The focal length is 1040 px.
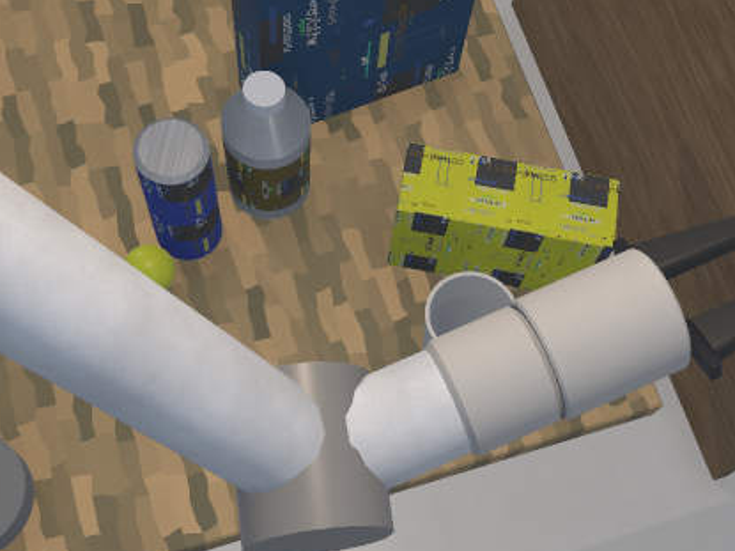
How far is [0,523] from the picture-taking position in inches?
28.44

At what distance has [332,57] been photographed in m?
0.830

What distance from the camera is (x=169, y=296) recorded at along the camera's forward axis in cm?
40.3

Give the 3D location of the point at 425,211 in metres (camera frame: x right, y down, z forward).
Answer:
(0.043, -0.047, 0.769)

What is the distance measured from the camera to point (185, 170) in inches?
28.73

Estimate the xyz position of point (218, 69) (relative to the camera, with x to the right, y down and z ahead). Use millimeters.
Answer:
(-129, -177, 923)

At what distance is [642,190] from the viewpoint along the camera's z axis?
4.726ft

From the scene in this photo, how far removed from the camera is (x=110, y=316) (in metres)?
0.370

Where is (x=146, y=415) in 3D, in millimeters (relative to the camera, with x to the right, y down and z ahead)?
(-84, 53, 396)

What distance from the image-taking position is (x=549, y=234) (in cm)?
76.7

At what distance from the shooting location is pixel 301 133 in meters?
0.786

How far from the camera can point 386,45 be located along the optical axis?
2.787ft
